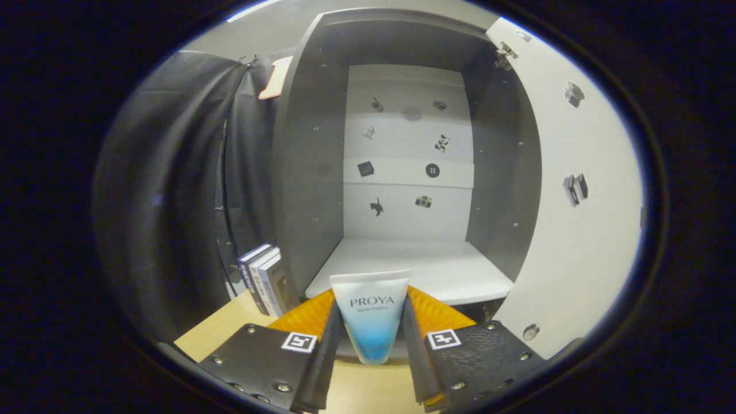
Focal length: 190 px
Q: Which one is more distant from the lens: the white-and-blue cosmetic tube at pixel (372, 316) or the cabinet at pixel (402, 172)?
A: cabinet
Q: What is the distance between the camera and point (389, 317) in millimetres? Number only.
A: 112
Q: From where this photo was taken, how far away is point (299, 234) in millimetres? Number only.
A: 244
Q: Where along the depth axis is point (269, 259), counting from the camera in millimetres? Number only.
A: 474
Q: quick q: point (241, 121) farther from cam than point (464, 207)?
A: yes
